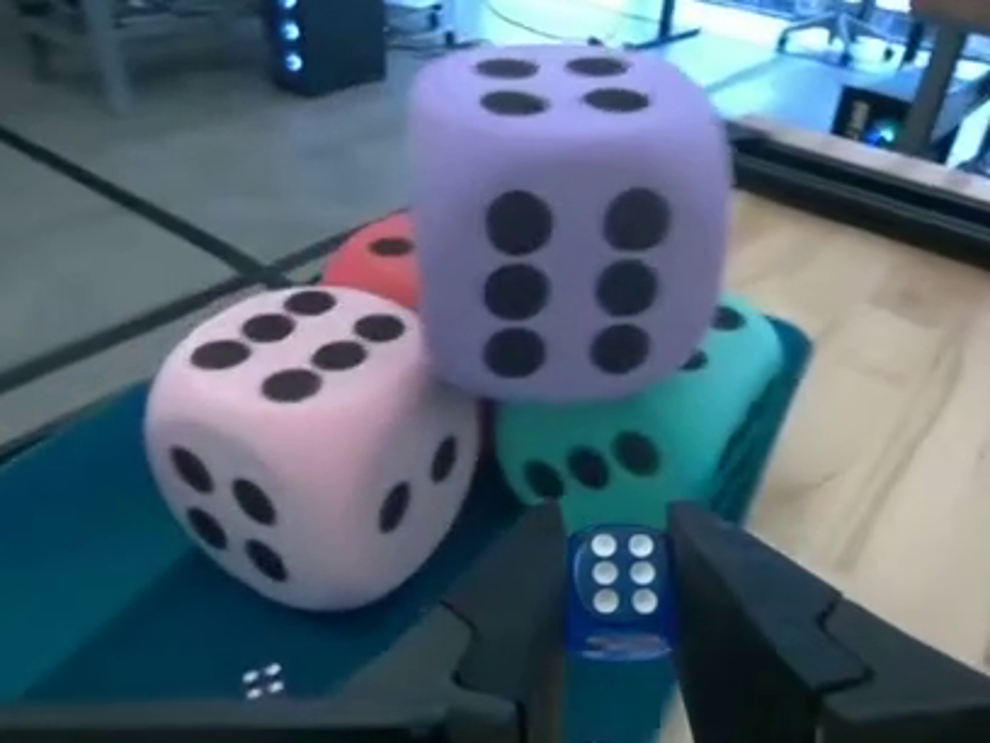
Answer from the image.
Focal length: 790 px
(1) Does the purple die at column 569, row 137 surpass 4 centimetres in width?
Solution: yes
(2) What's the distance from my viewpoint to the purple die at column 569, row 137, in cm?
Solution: 18.0 centimetres
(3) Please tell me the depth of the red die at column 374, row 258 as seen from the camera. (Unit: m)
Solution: 0.287 metres
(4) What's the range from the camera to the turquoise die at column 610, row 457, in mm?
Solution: 256 millimetres
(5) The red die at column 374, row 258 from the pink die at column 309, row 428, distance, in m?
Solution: 0.094 metres
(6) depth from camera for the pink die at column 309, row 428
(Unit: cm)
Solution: 21.4 centimetres
